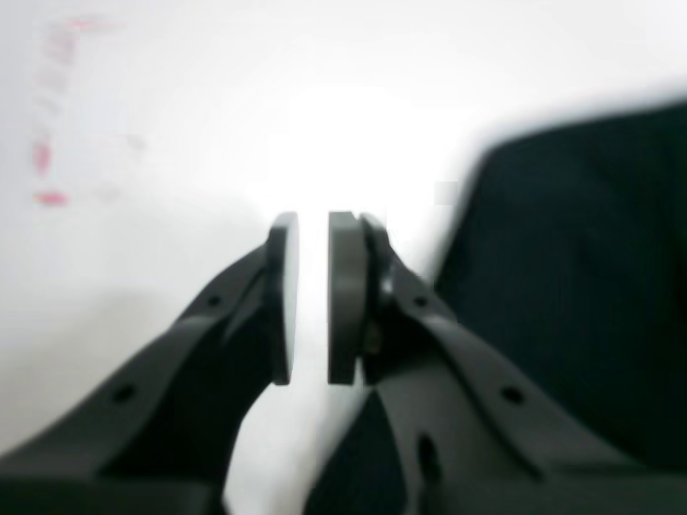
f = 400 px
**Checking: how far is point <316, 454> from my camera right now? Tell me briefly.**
Somewhere near 17.8 cm.

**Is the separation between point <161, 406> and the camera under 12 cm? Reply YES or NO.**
YES.

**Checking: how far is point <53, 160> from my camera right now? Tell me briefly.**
27.0 cm from the camera.

